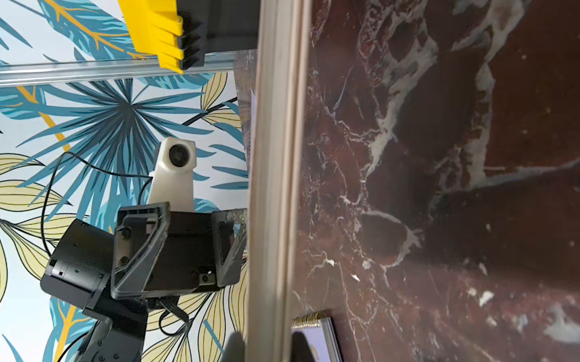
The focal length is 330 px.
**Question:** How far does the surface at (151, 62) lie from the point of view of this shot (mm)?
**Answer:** Approximately 764 millimetres.

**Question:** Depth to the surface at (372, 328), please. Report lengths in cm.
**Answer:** I'd say 29.6 centimetres.

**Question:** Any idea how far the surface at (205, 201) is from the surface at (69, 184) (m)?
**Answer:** Around 0.307 metres.

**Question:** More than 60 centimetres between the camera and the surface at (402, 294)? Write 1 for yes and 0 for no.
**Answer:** 0

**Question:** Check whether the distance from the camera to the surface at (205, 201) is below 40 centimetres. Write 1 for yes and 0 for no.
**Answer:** 0

